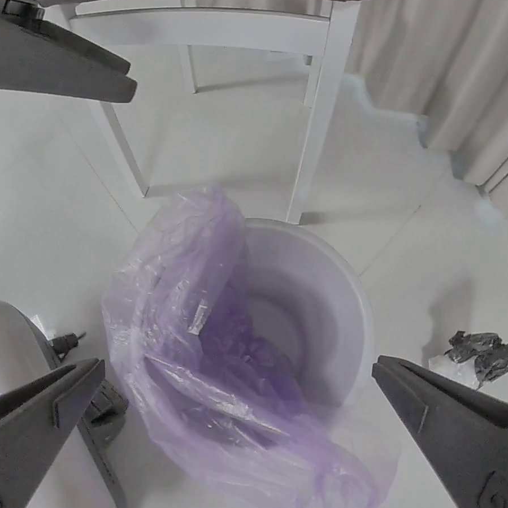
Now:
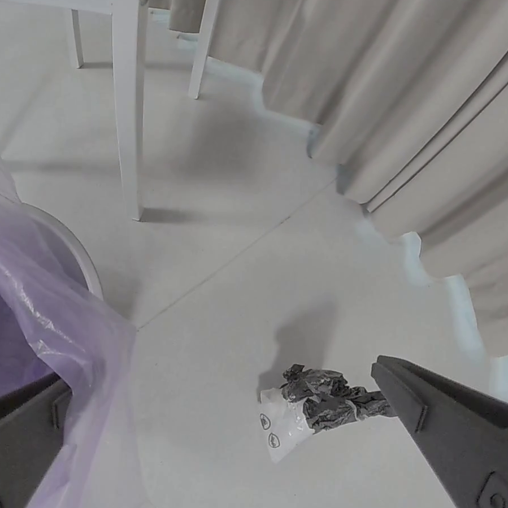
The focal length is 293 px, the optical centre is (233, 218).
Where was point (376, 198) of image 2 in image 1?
[492, 178]
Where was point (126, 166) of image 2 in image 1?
[302, 179]
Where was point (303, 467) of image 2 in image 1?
hidden
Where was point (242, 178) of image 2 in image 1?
[373, 175]
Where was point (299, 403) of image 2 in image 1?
[468, 362]
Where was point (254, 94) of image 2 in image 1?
[359, 95]
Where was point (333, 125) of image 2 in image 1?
[446, 116]
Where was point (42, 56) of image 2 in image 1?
[154, 85]
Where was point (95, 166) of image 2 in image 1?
[244, 181]
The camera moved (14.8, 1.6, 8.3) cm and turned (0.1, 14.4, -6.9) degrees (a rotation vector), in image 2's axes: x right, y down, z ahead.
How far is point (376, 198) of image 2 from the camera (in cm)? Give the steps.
In image 1: (492, 178)
Lens distortion: too large to triangulate
Depth by eye ~ 59.2 cm
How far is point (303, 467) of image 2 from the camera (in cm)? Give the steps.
In image 1: hidden, so can't triangulate
Depth by eye ~ 36.5 cm
